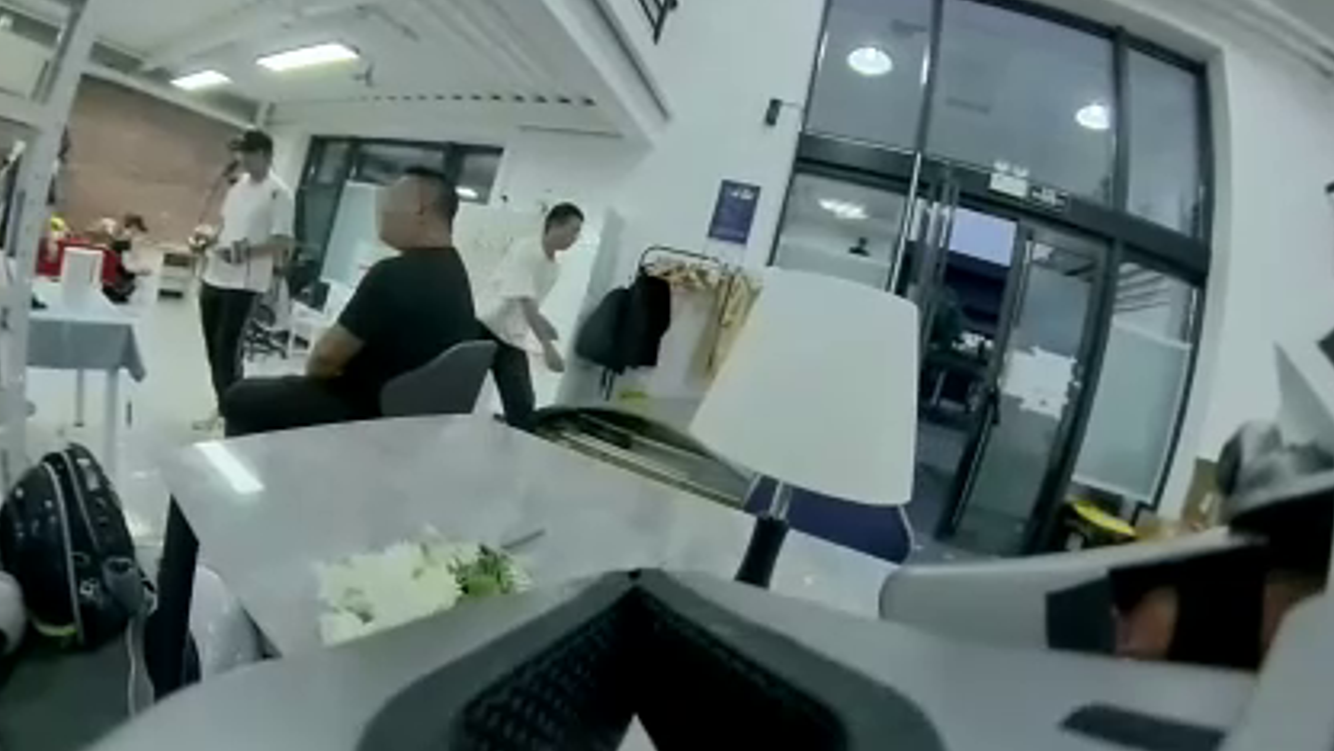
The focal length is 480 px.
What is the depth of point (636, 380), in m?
3.441
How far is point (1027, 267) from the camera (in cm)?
291.7
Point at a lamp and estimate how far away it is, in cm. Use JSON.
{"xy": [812, 399], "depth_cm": 36.0}
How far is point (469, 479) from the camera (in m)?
0.658
